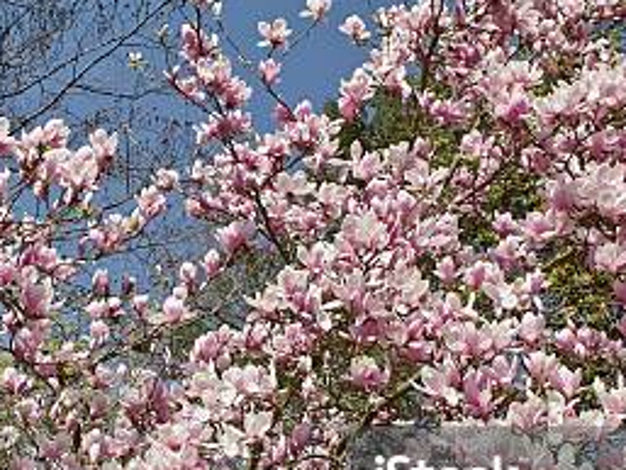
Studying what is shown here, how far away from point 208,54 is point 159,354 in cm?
107

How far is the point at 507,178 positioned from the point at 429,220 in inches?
29.0

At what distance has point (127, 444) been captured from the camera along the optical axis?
2.96m

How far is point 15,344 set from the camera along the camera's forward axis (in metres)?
2.84

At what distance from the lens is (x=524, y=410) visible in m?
2.06

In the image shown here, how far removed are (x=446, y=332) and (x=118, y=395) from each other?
145 centimetres

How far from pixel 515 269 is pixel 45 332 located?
123cm

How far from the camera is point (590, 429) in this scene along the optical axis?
207cm

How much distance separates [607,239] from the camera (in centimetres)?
254

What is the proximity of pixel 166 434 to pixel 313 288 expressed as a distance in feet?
1.58

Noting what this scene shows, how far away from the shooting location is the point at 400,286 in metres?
2.56

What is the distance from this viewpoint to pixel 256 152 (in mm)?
3512

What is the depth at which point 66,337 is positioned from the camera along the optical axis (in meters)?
3.48

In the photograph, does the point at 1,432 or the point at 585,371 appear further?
the point at 1,432

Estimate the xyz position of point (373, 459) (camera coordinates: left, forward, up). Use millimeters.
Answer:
(-142, 2668, -523)

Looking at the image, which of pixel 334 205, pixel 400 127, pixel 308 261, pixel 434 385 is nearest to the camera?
pixel 434 385

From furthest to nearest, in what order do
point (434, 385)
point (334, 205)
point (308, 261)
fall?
point (334, 205) > point (308, 261) > point (434, 385)

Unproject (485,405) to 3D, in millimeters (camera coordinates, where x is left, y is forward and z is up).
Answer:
(-328, 2205, -326)

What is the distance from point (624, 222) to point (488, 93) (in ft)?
2.50

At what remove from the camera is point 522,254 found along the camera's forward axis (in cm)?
285

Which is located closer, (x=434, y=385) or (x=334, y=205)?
(x=434, y=385)

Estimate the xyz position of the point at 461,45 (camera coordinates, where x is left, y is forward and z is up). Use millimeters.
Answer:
(-473, 3828, 608)
